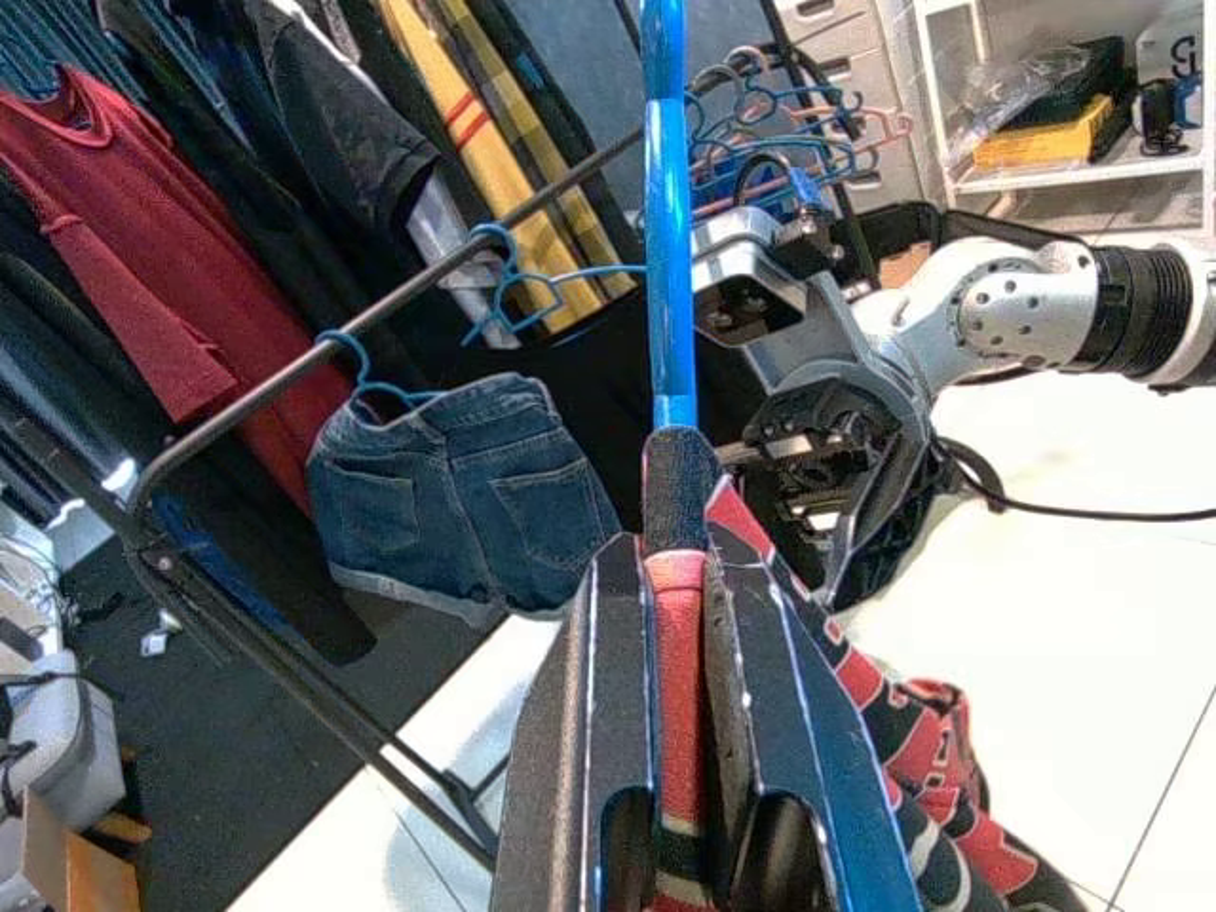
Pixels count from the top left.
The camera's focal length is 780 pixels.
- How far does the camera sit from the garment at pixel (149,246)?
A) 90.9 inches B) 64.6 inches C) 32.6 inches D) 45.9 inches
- C
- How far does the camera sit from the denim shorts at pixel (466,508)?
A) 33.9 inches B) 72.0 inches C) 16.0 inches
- A
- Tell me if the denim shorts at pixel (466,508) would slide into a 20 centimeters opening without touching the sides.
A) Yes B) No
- B
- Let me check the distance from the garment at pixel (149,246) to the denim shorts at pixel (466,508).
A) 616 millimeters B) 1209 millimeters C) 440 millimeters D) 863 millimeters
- C
